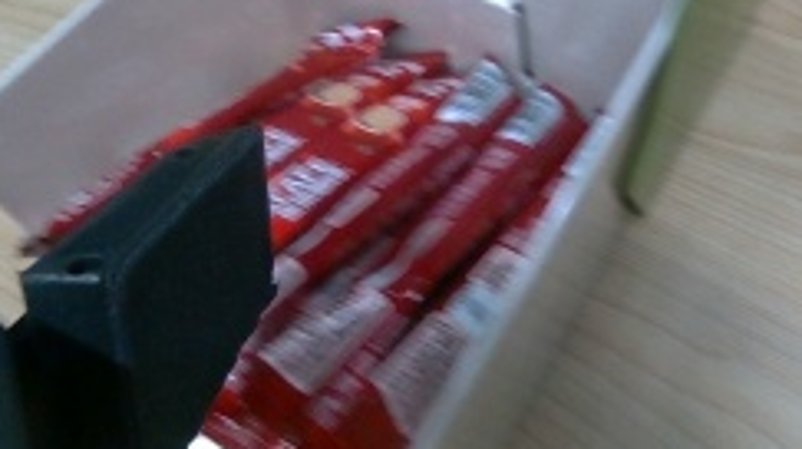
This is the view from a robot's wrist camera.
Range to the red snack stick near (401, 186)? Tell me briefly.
About 0.19 m.
